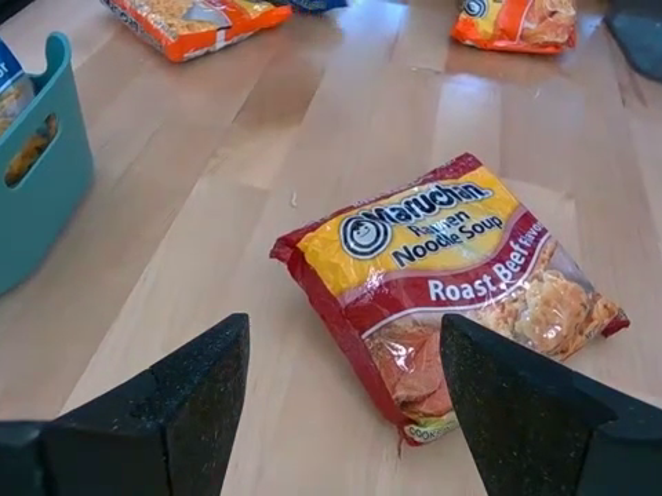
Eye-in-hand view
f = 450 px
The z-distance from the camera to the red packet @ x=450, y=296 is 198 millimetres.
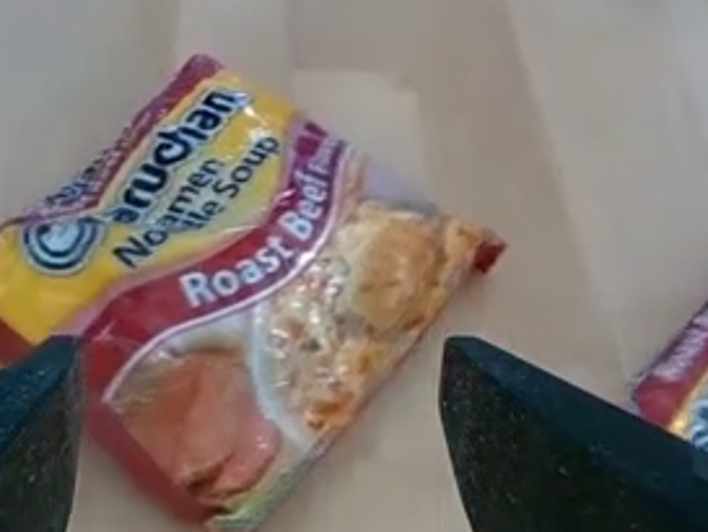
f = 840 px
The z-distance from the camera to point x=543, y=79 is 361 millimetres.
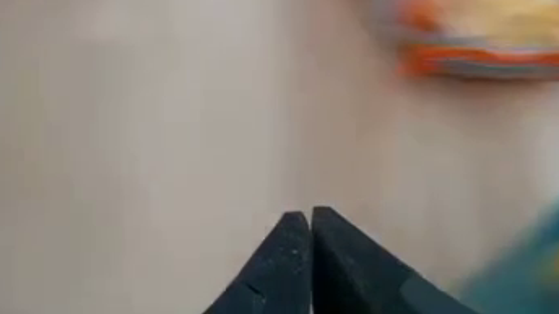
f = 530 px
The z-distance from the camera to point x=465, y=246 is 240 millimetres.
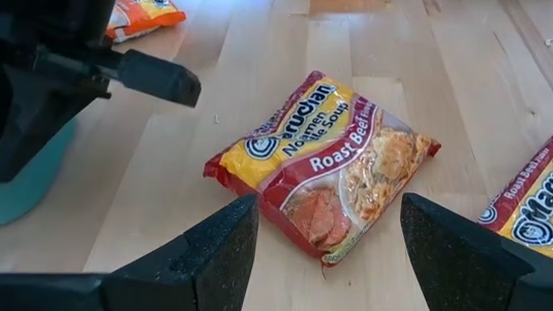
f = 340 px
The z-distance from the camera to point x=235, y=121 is 306 millimetres.
